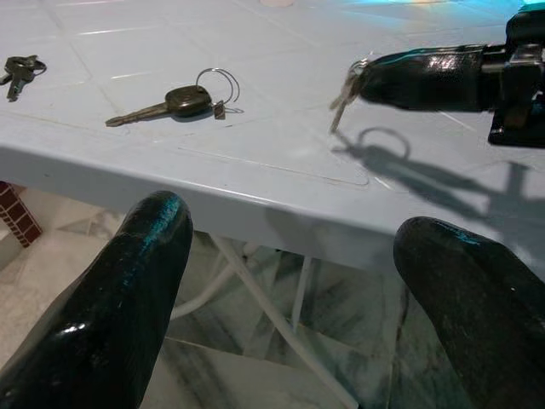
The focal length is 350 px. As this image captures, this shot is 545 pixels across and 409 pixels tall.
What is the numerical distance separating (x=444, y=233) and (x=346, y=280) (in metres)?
0.940

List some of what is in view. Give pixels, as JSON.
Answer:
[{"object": "small key", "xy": [341, 95]}]

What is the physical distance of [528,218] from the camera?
7.81 inches

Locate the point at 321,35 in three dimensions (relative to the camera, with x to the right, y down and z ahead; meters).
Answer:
(0.053, -0.194, 0.396)

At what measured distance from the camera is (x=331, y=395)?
80.2cm

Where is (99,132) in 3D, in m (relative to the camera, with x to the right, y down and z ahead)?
(-0.124, -0.051, 0.244)

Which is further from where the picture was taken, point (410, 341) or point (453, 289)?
point (410, 341)

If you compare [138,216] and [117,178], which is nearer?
[138,216]

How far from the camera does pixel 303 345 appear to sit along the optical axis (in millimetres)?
763

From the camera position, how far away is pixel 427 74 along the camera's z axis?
15.1 cm

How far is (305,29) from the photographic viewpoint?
407mm

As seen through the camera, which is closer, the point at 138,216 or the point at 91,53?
the point at 138,216

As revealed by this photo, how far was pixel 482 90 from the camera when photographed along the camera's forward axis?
0.145 metres

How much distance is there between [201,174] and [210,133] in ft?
0.145

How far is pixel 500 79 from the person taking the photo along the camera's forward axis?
138 millimetres

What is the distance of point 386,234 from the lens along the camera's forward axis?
7.57 inches

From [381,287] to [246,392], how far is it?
45.1cm

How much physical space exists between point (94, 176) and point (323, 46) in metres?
0.272
